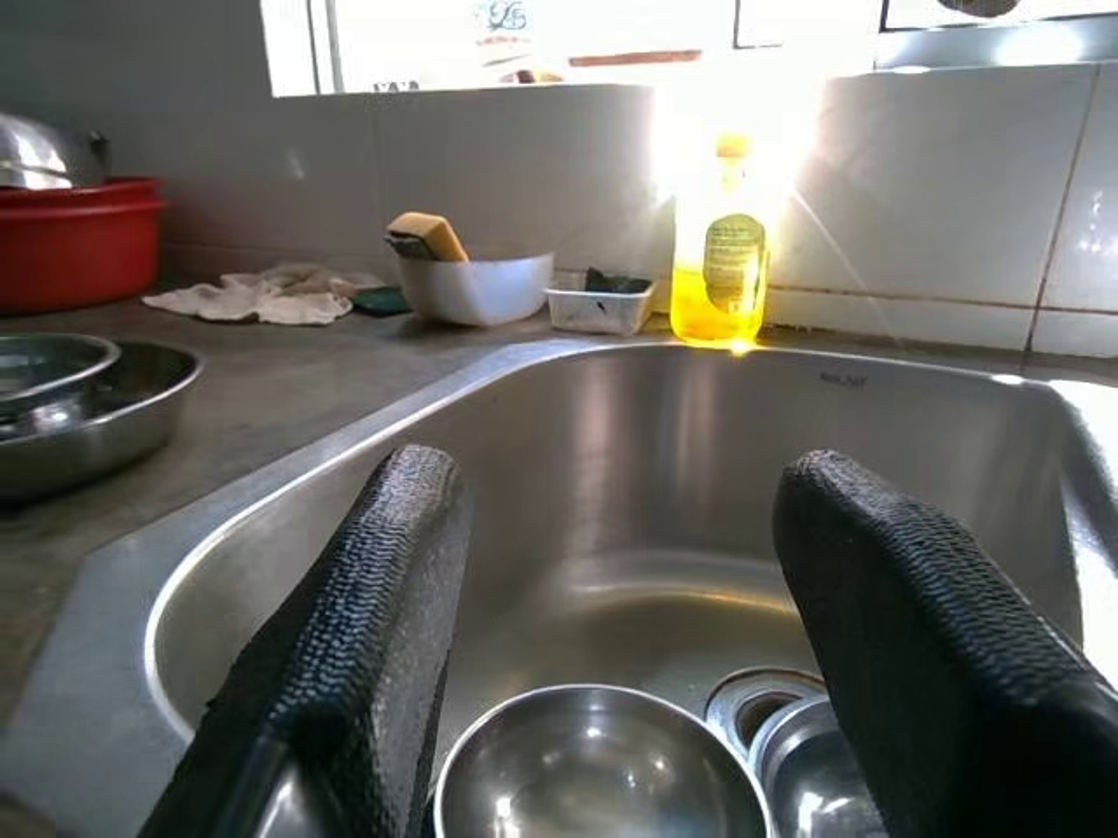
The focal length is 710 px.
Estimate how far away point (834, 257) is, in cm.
54.3
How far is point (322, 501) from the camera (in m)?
0.316
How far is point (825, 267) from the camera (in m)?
0.548
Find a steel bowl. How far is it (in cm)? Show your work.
Location: (596, 769)
Edge pixels: (444, 761), (745, 761)
Apparent size = 745 − 444 = 301 px
Real size ≈ 14.4 cm
Depth = focal length × real size / apparent size = 710 × 14.4 / 301 = 34.0 cm
